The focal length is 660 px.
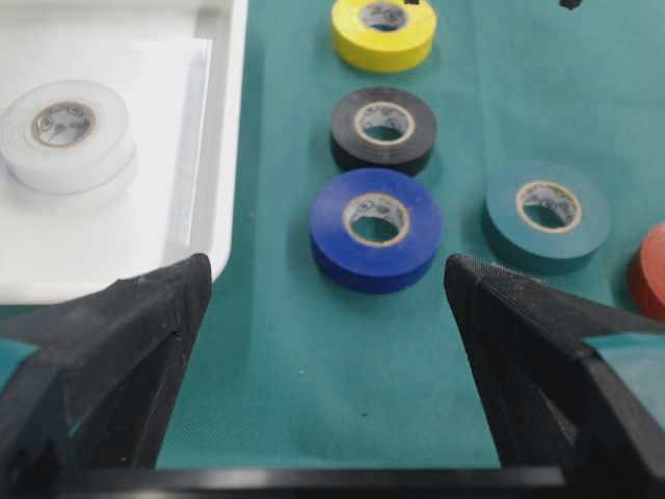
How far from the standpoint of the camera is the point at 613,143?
1.410 feet

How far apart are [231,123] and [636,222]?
0.808 feet

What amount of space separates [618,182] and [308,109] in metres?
0.20

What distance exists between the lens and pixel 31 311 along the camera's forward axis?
13.46 inches

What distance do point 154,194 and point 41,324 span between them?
0.29m

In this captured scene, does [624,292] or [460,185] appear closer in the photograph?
[624,292]

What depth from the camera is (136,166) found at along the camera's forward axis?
0.40m

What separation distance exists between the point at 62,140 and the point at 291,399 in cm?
21.0

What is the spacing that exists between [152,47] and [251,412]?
0.28m

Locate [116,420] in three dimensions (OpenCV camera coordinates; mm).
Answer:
(-40, 34, 128)

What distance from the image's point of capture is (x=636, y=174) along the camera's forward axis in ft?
1.36

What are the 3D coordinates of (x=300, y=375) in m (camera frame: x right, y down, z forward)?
(-0.011, 0.065, 0.330)

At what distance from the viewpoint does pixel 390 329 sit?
34.7 cm

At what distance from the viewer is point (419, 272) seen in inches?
13.98

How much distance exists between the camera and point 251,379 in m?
0.33

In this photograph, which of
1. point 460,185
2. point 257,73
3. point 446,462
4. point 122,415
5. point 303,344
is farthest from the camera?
point 257,73

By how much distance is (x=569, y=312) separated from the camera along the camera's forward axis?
0.377ft

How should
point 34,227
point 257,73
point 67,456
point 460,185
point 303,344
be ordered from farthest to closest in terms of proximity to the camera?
point 257,73, point 460,185, point 34,227, point 303,344, point 67,456

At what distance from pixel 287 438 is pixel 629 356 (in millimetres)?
238

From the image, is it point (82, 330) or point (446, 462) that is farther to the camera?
point (446, 462)

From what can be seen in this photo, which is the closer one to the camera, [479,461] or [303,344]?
[479,461]

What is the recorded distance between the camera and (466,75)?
0.46 meters

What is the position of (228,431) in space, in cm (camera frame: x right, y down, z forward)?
(-4.5, 8.8, 31.2)
